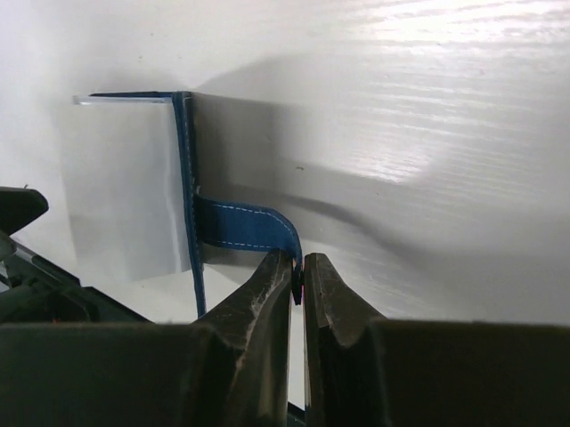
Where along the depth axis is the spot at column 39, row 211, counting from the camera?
22.7 cm
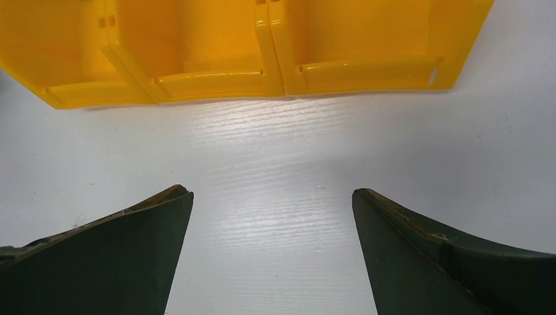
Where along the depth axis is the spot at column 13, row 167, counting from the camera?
35.1 cm
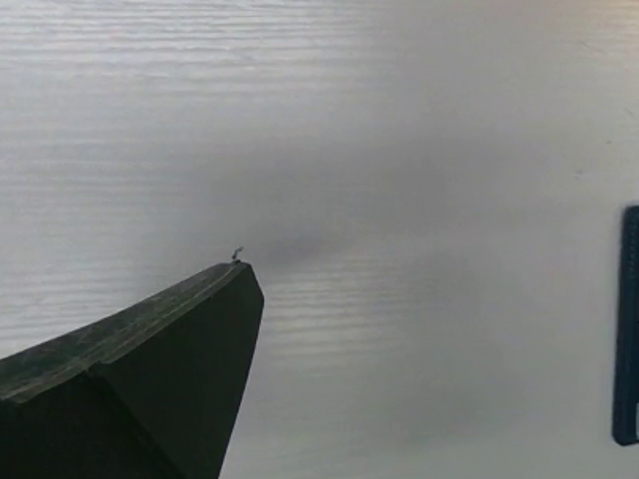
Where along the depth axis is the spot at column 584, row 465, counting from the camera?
28.0 cm
